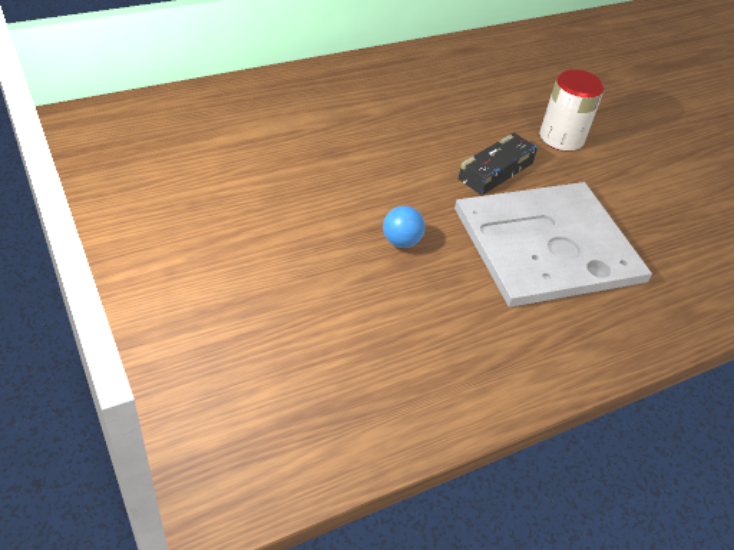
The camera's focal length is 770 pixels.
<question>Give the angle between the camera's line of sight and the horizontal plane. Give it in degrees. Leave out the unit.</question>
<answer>47</answer>
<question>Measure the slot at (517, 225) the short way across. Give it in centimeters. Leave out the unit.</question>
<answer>2.7</answer>
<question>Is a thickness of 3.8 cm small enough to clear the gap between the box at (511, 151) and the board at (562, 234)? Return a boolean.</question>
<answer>False</answer>
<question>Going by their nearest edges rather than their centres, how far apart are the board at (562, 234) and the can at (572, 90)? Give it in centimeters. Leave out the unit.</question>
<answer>9.2</answer>
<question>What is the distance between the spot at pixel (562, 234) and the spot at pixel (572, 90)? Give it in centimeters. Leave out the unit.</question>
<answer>24.0</answer>
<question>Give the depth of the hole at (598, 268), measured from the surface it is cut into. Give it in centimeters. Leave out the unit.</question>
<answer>1.4</answer>
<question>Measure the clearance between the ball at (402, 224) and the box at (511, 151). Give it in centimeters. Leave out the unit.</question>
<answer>13.7</answer>
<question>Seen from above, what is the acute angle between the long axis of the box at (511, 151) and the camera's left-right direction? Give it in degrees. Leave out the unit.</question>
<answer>44</answer>
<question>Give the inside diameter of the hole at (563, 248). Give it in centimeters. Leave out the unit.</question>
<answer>4.5</answer>
